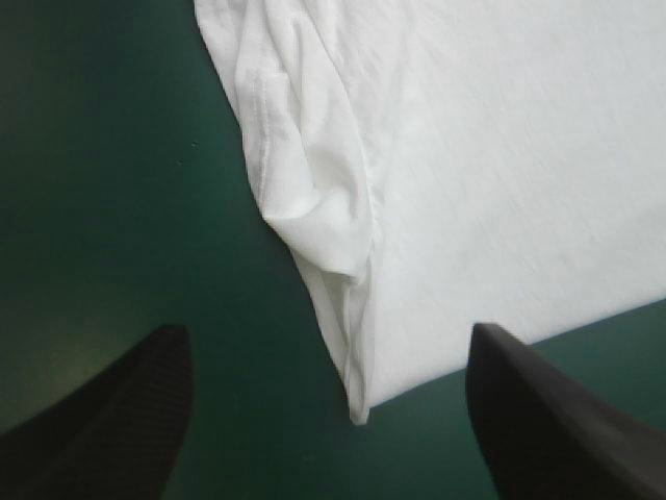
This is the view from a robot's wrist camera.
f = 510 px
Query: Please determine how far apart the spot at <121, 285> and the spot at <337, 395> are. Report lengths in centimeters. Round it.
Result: Around 13 centimeters.
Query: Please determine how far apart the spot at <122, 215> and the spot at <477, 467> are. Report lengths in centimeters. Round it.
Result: Around 24 centimeters.
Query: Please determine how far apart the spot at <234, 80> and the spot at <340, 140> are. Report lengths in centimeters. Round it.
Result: Around 7 centimeters.
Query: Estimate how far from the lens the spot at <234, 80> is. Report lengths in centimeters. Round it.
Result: Around 30 centimeters.
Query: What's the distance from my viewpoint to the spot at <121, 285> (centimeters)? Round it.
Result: Around 29 centimeters.
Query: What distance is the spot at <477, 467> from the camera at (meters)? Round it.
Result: Around 0.28 meters.
